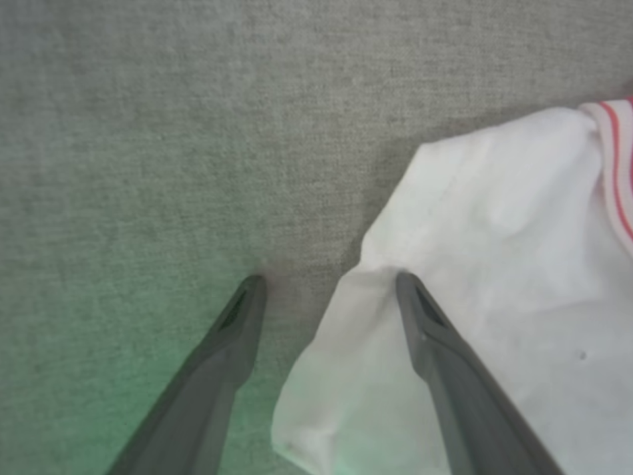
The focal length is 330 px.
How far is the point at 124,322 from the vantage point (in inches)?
3.64

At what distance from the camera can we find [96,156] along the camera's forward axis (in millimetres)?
89

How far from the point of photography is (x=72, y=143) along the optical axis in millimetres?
87

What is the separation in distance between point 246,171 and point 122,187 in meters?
0.033

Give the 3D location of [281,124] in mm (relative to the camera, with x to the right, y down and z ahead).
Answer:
(-10, -33, 94)

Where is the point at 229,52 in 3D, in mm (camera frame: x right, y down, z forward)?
(-24, -52, 91)

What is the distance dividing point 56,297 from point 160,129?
5.3 cm

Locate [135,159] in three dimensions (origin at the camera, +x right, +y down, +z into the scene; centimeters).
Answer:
(-4.9, -2.1, 9.1)

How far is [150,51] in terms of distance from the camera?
0.089m

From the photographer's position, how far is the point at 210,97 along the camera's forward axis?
9.2 cm

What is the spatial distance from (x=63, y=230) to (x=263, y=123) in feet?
0.199

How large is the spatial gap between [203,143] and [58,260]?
0.049 m

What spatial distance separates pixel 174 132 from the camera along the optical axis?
0.301 ft

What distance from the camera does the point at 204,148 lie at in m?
0.093

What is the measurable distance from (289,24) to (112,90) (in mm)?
52

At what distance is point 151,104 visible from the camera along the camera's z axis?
0.296 ft

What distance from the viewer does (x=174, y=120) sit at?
9.2 centimetres
